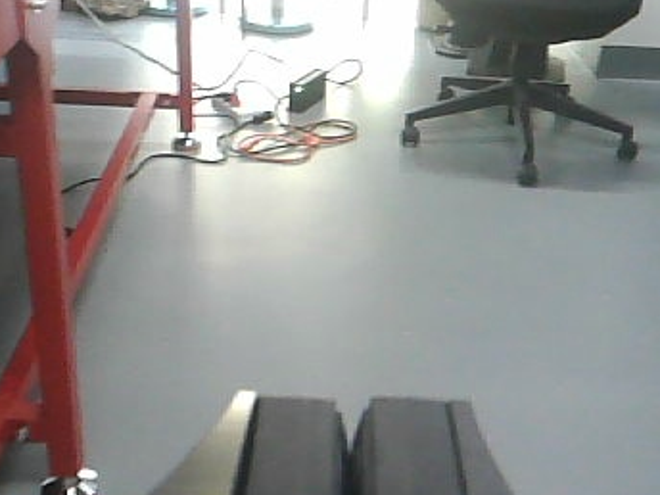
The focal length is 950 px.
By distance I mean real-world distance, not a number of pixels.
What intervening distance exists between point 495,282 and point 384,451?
6.193 ft

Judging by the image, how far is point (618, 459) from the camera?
4.885ft

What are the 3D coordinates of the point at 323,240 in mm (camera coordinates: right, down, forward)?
(-15, -15, 2098)

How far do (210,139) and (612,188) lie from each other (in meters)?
1.067

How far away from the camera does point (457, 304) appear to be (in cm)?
188.5

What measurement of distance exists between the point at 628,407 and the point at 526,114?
3.616 feet

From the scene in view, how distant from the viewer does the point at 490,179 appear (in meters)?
2.437

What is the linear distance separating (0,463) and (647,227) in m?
1.522

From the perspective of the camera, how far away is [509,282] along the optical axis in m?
1.967

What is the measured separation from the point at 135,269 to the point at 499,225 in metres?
0.840

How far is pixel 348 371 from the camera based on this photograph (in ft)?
5.434

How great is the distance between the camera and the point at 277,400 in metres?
0.121

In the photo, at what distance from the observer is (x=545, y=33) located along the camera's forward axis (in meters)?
2.309

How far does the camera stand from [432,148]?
2611 millimetres

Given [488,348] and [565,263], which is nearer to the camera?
[488,348]

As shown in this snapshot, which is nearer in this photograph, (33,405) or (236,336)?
(33,405)

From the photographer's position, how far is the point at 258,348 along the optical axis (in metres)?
1.707

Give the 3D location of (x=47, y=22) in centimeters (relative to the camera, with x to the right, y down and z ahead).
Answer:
(-30.2, -24.1, 102.2)

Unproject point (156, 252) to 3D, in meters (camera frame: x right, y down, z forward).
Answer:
(-0.369, 0.010, 2.020)

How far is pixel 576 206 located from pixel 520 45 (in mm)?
507

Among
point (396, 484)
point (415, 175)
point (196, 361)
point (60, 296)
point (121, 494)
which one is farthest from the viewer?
point (415, 175)

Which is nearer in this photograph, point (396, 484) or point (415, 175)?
point (396, 484)

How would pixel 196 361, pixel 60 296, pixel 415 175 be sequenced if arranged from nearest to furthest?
1. pixel 60 296
2. pixel 196 361
3. pixel 415 175
